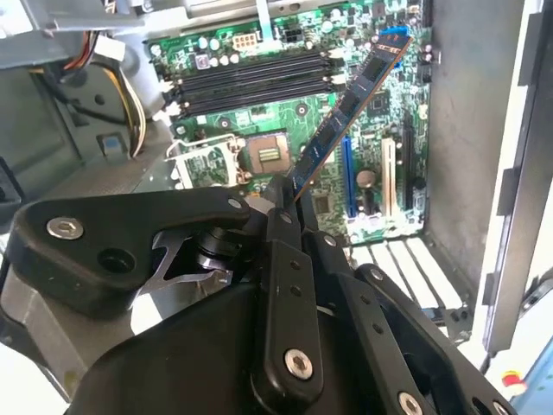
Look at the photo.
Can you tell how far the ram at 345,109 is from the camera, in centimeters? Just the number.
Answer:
14.7
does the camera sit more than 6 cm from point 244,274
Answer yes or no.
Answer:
yes
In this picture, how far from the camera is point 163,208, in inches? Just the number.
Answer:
3.6
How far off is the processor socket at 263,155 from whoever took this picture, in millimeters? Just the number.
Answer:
346
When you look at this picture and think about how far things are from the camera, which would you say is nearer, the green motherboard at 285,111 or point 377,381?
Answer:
point 377,381
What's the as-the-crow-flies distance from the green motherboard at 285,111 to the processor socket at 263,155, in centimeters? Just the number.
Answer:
4.9
